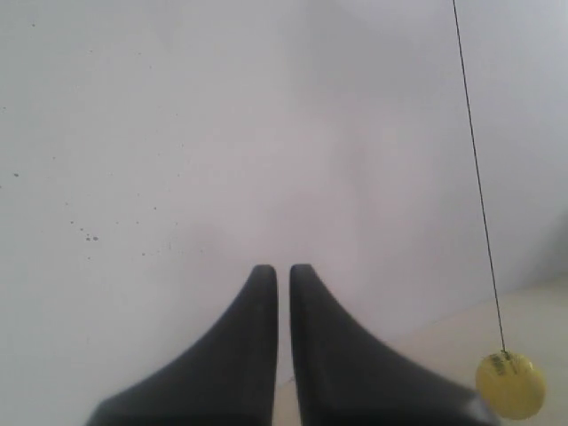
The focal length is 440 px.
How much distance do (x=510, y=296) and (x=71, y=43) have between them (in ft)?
3.28

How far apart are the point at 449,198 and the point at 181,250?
0.56 m

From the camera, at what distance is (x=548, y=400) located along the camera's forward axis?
61.1 cm

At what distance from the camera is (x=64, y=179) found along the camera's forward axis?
563 millimetres

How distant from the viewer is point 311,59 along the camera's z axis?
2.432 feet

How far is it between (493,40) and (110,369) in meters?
0.96

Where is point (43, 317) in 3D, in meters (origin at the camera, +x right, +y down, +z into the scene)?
(-0.298, 0.155, 0.551)

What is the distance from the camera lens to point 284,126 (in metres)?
0.72

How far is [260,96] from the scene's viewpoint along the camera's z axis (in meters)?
0.70

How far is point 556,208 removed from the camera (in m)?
1.04

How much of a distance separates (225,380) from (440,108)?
898 millimetres

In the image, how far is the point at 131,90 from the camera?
605 mm

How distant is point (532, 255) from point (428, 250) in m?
0.31

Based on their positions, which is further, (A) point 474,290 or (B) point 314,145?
(A) point 474,290

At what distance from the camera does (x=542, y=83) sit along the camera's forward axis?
101.2cm

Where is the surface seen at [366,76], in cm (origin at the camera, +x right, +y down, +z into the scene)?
(15.2, -21.2, 79.6)

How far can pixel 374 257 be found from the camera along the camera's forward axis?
2.700 ft

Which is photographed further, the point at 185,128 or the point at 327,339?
the point at 185,128

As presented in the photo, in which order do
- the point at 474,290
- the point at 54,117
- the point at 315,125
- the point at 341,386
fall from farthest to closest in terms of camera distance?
the point at 474,290 → the point at 315,125 → the point at 54,117 → the point at 341,386

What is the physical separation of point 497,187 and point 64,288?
0.85 m

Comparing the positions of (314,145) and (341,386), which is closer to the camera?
(341,386)

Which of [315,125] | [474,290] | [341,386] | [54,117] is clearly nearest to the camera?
[341,386]

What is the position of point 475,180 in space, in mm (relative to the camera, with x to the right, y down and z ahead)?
(407, -27, 927)
